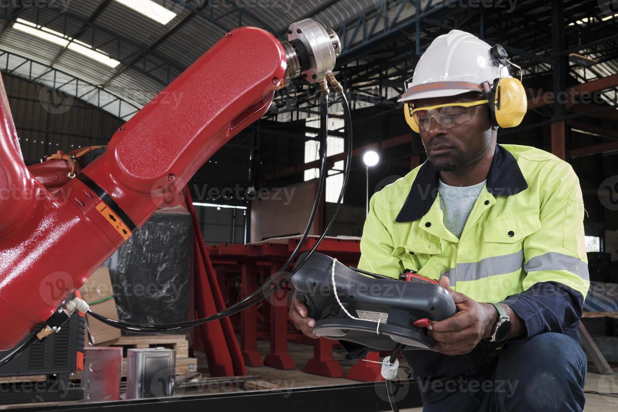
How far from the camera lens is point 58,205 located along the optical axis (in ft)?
3.87

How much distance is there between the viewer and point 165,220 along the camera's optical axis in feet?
18.1

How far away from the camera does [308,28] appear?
1.29 metres

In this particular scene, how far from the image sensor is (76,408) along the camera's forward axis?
2.82 metres

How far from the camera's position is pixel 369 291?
4.25ft

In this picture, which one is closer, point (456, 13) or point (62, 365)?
point (62, 365)

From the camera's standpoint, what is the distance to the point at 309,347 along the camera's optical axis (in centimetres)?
968

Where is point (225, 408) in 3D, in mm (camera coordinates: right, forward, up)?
(-496, 3260, -1207)

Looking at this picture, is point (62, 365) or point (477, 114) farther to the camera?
point (62, 365)

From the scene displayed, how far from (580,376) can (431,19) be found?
9.09 metres

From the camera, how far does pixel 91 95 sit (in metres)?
20.3

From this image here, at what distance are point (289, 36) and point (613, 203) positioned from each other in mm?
22049

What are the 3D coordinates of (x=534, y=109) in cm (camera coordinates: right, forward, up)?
(506, 1222, 215)

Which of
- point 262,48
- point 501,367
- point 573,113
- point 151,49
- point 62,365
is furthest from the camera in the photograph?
point 151,49

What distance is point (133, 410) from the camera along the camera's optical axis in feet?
10.0

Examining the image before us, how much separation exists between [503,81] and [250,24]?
39.2 feet

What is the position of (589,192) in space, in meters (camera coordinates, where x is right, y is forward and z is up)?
(10.02, 19.52, 0.47)

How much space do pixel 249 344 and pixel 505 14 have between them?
9.88 m

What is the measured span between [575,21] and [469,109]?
13.3m

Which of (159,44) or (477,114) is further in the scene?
(159,44)

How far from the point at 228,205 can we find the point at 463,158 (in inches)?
818

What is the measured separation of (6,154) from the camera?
3.57ft

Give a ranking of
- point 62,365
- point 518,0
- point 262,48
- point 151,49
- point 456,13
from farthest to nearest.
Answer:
point 151,49 → point 518,0 → point 456,13 → point 62,365 → point 262,48
